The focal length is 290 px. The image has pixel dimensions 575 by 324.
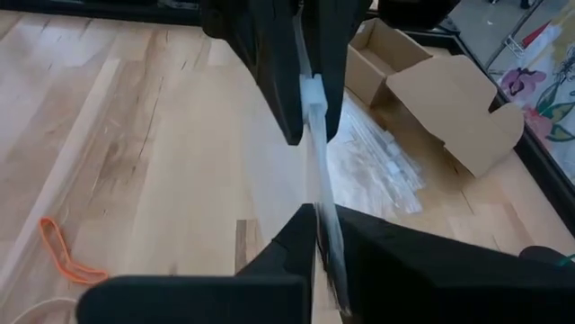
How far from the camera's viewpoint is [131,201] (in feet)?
0.882

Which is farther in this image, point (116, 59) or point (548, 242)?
point (116, 59)

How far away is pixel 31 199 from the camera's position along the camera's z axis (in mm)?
257

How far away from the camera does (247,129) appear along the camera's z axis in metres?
0.341

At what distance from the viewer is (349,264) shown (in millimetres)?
72

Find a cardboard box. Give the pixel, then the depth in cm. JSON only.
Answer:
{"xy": [432, 99], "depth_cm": 34.3}

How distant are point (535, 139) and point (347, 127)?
0.245m

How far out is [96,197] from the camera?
0.266 metres

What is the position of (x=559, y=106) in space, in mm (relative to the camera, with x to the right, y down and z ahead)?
(1002, -211, 1070)

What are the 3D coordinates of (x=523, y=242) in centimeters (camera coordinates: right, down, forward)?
(24.5, 8.3, 30.2)

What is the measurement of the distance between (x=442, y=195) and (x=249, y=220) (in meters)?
0.215

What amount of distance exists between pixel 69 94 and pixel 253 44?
322 mm

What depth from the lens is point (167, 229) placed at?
258mm

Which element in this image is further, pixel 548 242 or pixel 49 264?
pixel 548 242

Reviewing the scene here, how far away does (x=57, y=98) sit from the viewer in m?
0.328

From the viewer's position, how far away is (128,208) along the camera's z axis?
0.264 metres

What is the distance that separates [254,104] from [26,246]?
257 millimetres

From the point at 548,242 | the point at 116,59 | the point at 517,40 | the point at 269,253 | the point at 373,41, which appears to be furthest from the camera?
the point at 517,40
